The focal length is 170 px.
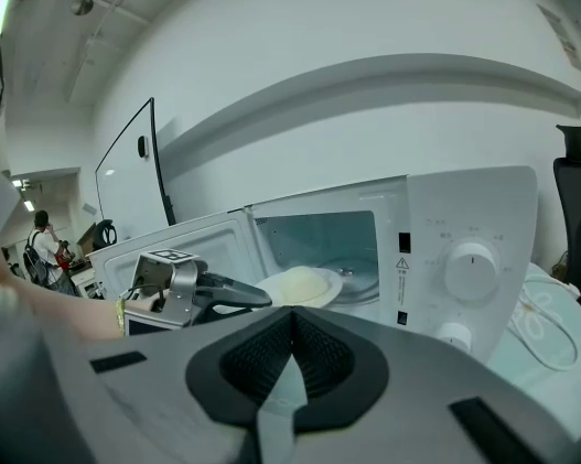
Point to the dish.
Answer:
(333,286)

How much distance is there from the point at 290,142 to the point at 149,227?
2.947 ft

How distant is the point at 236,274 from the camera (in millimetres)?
382

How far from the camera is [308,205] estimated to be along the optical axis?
242mm

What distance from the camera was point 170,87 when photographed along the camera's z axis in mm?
677

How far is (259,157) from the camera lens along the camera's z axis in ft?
2.549

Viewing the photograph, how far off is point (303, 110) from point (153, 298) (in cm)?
84.0

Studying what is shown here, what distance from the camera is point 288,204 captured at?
0.275 metres

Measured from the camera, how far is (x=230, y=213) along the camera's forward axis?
355mm

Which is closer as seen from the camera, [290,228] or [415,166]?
[290,228]

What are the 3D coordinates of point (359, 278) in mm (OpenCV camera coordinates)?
(155, 105, 353)

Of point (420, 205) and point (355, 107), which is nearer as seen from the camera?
point (420, 205)

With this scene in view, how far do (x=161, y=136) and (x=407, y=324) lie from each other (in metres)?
1.316

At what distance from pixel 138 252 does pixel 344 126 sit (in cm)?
82.0

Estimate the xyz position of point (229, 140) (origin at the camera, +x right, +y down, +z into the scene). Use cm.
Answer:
(-33.1, -49.4, 79.6)

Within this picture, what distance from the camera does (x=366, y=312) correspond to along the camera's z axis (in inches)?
10.03

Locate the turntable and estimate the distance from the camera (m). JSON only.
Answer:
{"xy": [361, 269], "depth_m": 0.385}

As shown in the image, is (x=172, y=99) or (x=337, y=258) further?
(x=172, y=99)

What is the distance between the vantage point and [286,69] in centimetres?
50.2
